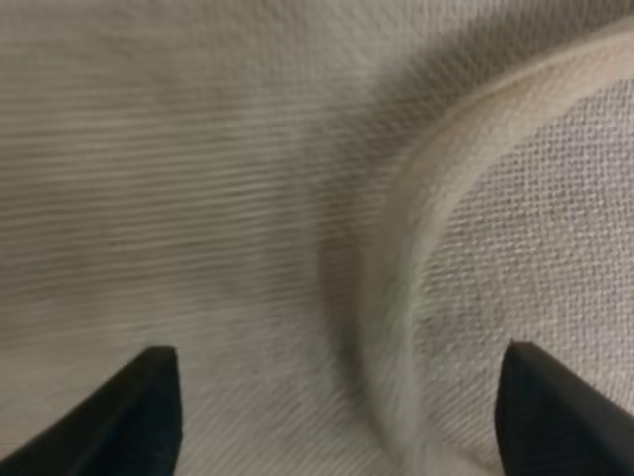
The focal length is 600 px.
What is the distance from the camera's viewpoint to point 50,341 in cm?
16.3

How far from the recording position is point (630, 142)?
0.166 meters

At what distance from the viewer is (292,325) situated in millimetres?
169

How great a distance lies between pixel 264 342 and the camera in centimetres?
16.9

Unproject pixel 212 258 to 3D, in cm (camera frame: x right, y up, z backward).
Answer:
(-2.8, -0.6, -16.1)

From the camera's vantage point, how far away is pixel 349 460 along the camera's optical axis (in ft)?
0.597

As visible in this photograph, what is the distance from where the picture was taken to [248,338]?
6.63 inches

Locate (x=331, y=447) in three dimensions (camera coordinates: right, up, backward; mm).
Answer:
(5, -63, -180)

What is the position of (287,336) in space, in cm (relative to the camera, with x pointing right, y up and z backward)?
(-0.8, -2.9, -17.0)

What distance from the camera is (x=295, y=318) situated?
16.9 centimetres

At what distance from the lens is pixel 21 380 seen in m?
0.165

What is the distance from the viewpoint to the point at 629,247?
175mm
